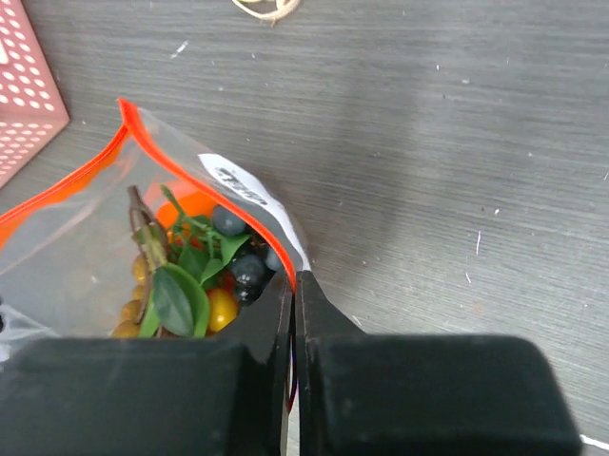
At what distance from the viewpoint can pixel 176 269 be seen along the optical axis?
0.19 metres

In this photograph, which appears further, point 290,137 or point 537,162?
point 290,137

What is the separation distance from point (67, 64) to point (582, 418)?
58.2 centimetres

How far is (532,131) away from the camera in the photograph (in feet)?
0.79

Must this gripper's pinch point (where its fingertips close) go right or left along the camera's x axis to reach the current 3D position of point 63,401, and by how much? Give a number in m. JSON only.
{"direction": "left", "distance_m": 0.018}

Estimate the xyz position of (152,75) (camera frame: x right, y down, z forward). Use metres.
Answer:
(-0.146, -0.156, 0.369)

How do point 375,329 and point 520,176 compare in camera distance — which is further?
point 375,329

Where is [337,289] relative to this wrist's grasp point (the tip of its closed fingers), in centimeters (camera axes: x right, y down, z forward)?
(3.4, 3.1, 16.9)

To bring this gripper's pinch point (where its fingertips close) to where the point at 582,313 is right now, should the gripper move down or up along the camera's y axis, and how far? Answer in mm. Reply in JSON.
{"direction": "down", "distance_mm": 36}

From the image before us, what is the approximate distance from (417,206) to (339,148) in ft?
0.25

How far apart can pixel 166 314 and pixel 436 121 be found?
217mm

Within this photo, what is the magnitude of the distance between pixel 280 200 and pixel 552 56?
216 mm

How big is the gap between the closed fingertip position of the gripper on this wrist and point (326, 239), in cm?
16.8

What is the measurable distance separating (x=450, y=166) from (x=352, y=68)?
104mm

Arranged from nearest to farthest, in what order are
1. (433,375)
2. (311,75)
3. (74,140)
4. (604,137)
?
(433,375), (604,137), (311,75), (74,140)

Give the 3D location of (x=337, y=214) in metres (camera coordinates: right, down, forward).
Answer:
(0.031, -0.015, 0.307)

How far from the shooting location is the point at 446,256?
275 mm

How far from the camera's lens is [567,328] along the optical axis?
0.25m

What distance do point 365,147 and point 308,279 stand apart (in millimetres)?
186

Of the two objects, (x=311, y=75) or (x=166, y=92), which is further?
(x=166, y=92)

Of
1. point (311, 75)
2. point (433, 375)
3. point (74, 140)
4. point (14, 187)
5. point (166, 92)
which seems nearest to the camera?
point (433, 375)

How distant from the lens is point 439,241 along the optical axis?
0.28 m

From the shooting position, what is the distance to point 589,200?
0.23m

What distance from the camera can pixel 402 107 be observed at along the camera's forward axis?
10.69 inches

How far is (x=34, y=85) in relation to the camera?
1.325 feet

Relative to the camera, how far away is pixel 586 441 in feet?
0.83

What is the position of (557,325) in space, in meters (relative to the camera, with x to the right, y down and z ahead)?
(0.175, 0.063, 0.251)
